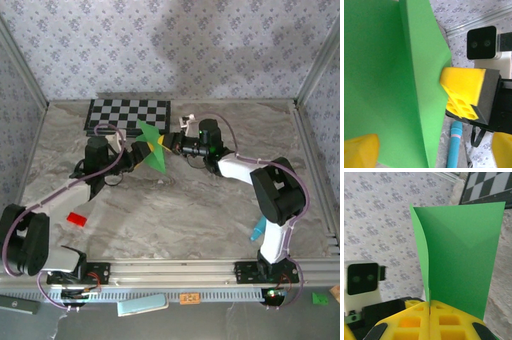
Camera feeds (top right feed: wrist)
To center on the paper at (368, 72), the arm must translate left.
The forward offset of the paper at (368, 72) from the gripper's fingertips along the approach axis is 3.0 cm.
